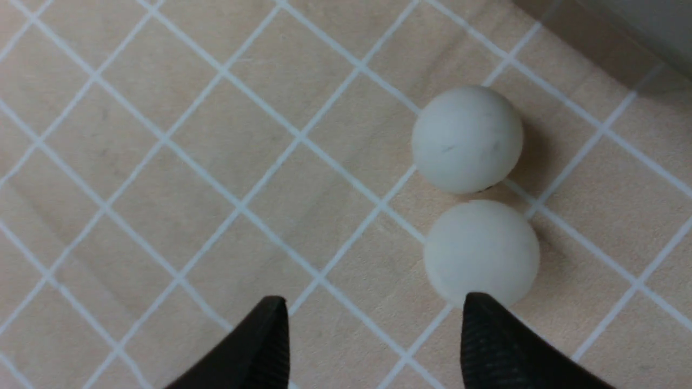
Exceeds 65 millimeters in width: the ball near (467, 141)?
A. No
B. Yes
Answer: A
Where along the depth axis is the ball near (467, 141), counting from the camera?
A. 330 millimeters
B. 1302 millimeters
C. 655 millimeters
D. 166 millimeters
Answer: D
